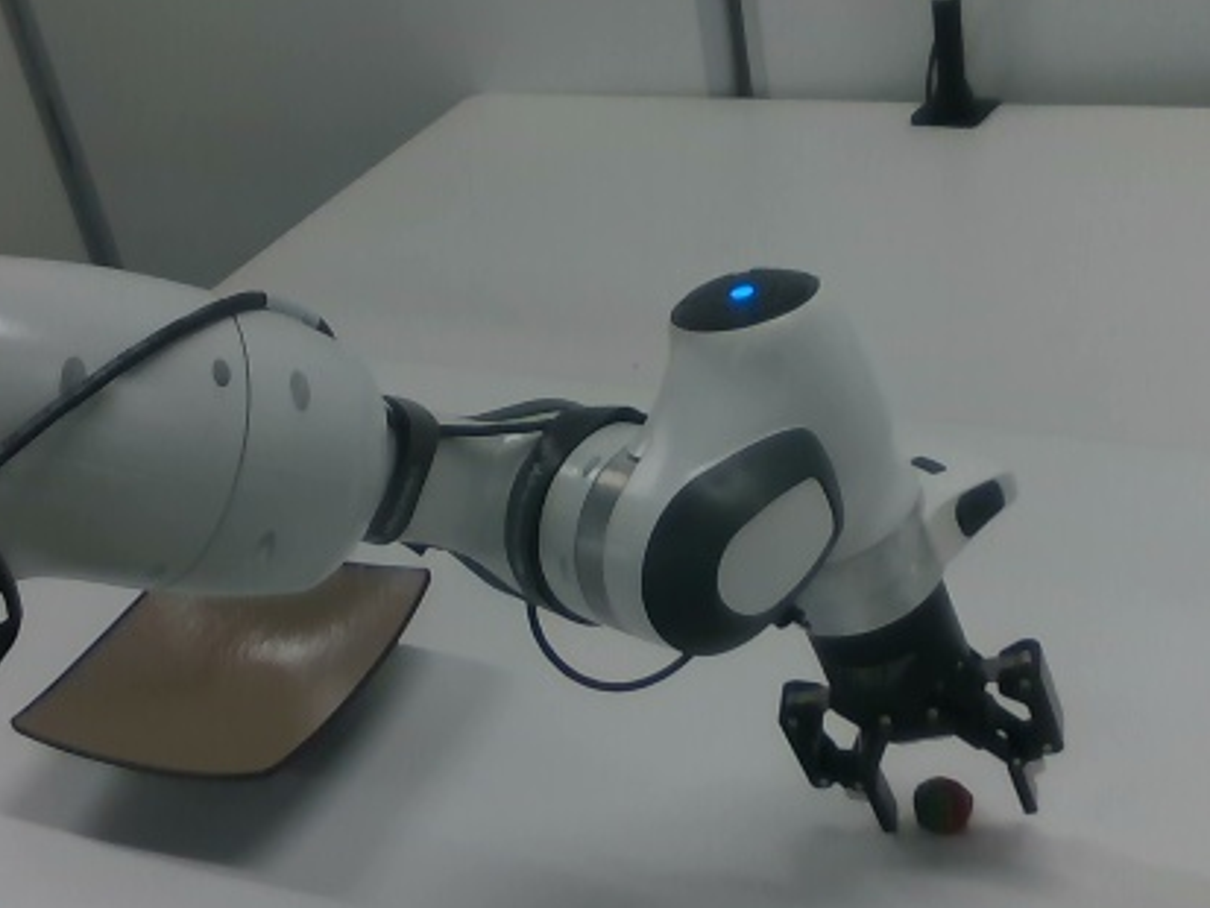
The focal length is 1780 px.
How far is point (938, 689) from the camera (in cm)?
91.8
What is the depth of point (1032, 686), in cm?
90.4
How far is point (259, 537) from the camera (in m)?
0.609
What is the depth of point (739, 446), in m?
0.772
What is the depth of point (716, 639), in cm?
77.6
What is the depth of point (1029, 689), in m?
0.905
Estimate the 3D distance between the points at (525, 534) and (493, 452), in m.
0.043
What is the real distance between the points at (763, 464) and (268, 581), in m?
0.240
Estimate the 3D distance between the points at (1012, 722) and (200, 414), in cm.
52.7
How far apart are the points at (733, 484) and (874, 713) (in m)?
0.225
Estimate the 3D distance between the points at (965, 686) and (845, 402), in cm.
19.8
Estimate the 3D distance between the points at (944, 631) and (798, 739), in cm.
11.4
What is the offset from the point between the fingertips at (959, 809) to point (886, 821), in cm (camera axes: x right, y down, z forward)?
-4.0, 0.7, 0.1
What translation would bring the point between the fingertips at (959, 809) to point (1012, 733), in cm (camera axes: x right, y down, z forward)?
2.0, -4.8, -3.9
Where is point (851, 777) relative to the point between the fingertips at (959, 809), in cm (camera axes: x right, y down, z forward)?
-6.3, -2.1, -1.7
